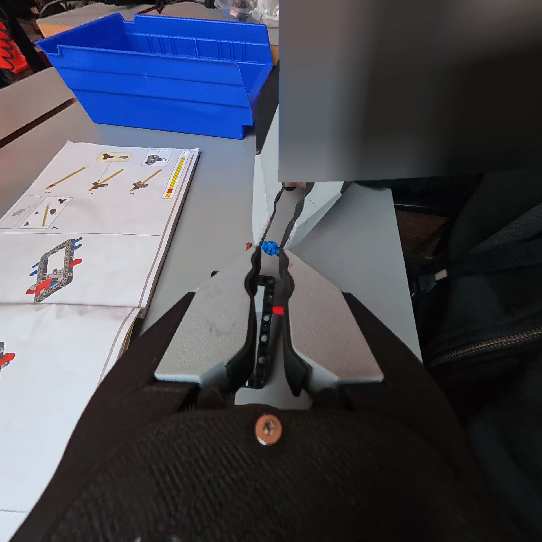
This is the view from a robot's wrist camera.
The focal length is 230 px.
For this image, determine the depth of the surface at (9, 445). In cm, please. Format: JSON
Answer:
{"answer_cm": 14.6}
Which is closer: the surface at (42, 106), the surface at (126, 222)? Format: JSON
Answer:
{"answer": "surface at (126, 222)"}
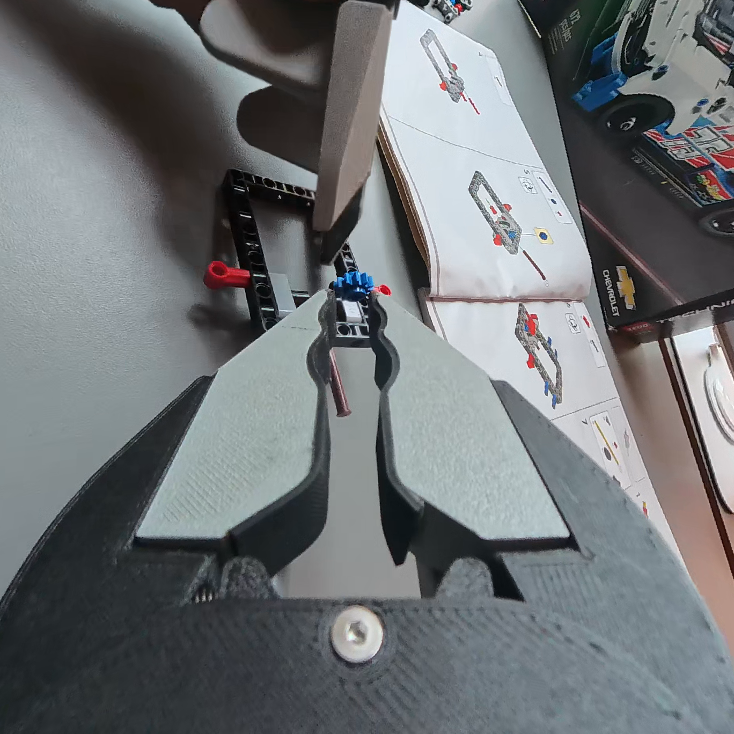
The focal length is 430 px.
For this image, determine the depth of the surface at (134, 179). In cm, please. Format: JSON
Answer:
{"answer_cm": 16.6}
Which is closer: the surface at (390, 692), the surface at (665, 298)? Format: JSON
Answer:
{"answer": "surface at (390, 692)"}
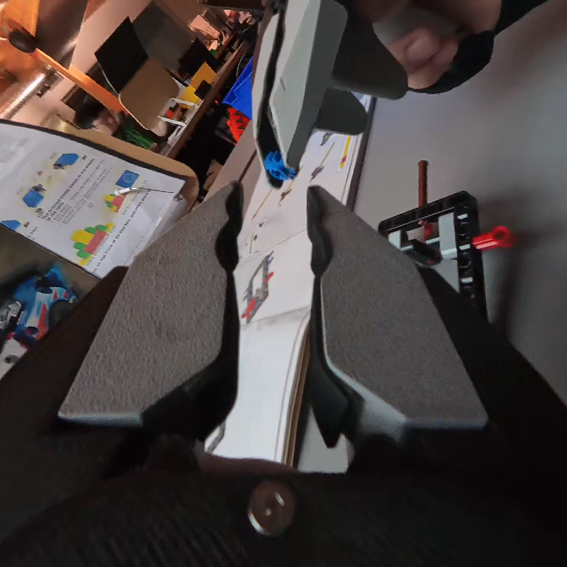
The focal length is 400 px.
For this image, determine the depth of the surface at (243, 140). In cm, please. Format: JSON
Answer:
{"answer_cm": 81.5}
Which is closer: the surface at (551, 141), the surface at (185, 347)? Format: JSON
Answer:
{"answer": "surface at (185, 347)"}
